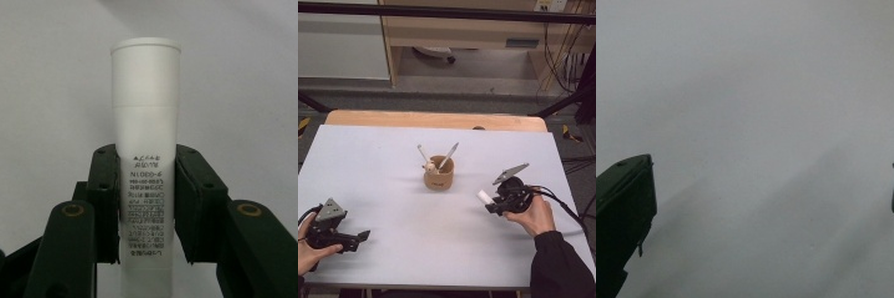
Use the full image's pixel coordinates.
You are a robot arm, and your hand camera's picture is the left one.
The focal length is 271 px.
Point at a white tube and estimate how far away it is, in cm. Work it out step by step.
Position in the image: (145, 124)
Edges: (121, 167), (174, 167)
Span in pixels = 174 - 121 = 53 px
Actual span ≈ 1.6 cm
Depth = focal length * actual span / span in pixels = 271 * 1.6 / 53 = 8.2 cm
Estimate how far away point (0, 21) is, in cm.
18.5
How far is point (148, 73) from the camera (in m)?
0.079
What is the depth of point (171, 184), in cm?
8.3
